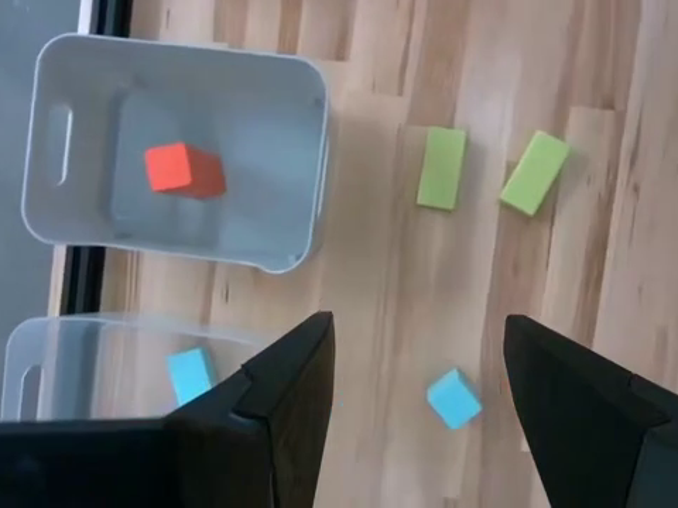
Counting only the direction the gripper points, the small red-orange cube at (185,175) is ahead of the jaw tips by 21.1cm.
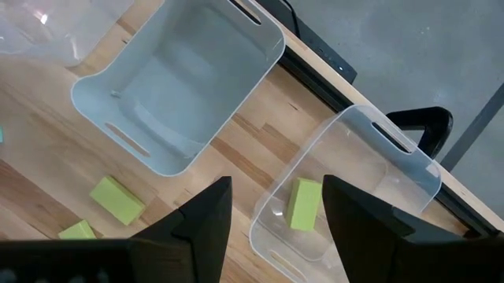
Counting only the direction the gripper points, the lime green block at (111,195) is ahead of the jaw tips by 18.1cm.
